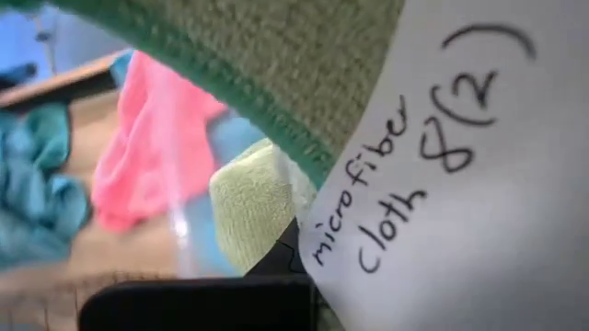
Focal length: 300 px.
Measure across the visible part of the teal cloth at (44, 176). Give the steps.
True size: about 21.5 cm
Endpoints: (44, 106), (44, 260)
Size in pixels = 260 - 106 = 154 px
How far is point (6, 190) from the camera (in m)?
0.364
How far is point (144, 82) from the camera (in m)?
0.291
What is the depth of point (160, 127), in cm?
28.6
